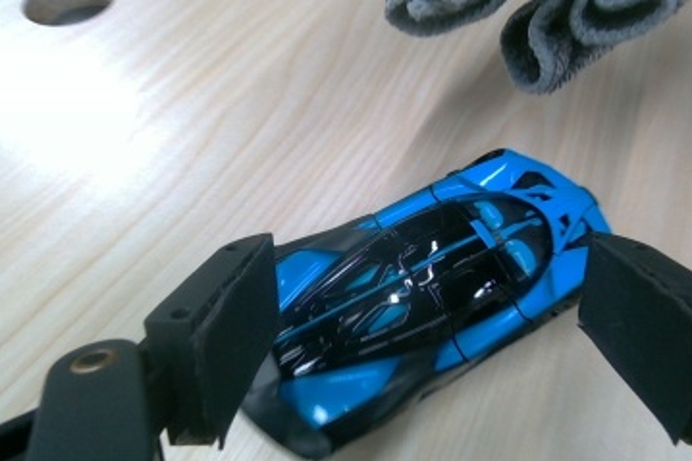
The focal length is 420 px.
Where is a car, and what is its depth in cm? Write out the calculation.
Location: (417, 286)
Edges: (367, 217), (460, 373)
Size in the image = √((460 - 367)² + (373 - 217)²) = 182 px
Actual size ≈ 6.2 cm
Depth = focal length · actual size / size in the image = 420 · 6.2 / 182 = 14.3 cm
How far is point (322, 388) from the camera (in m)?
0.120
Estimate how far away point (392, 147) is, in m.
0.204
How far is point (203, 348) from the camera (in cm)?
6.0
